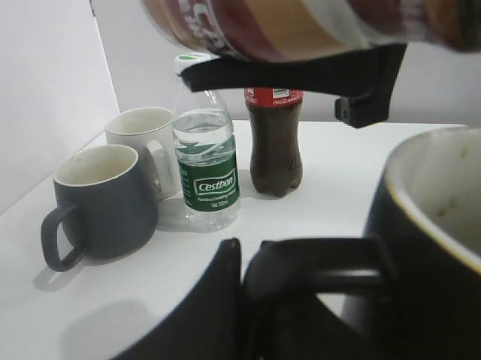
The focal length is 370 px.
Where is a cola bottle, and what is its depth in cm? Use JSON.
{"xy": [274, 143], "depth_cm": 40.2}
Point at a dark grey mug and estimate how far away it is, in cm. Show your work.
Pixel: (98, 203)
Endpoints: (44, 218), (153, 190)
Size in pixels = √((153 - 44)² + (218 - 190)²) = 113 px
True size ≈ 10.0 cm
Depth = focal length · true size / size in pixels = 370 · 10.0 / 113 = 32.7 cm
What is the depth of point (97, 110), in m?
0.632
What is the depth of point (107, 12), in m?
0.613
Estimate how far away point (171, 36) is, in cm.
15.0
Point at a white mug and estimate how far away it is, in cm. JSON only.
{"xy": [146, 146], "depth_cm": 40.4}
